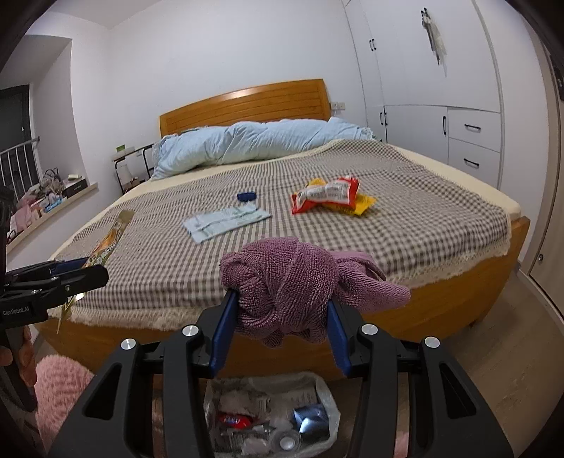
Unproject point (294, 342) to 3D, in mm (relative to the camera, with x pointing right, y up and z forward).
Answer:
(22, -183, 330)

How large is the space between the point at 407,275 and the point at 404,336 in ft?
0.672

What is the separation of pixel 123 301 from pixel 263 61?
2343 mm

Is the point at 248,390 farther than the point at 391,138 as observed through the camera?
No

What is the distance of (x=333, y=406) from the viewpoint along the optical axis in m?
0.305

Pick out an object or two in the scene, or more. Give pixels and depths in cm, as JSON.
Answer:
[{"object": "open trash bag", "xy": [271, 412], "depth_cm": 37.0}, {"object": "bunched purple cloth", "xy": [292, 285], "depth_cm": 9.8}, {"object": "paper leaflet", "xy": [225, 220], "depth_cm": 45.6}, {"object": "blue cap", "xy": [246, 196], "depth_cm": 55.7}, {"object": "bed", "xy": [458, 303], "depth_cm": 35.0}]

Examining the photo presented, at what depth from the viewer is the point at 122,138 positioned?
6.106 ft

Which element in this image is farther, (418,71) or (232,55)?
(232,55)

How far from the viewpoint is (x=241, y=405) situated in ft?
1.221

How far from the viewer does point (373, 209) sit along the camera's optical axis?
16.03 inches

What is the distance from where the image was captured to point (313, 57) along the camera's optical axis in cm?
169.3

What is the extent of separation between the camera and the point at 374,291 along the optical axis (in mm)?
110

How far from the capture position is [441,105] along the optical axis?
89.0 cm

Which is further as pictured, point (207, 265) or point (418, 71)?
point (418, 71)

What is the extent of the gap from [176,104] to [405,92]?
7.133 ft

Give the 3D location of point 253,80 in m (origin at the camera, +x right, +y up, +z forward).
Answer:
(-0.278, 1.553, 1.796)

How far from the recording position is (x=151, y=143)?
77.37 inches

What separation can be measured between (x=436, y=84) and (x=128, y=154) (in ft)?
8.720
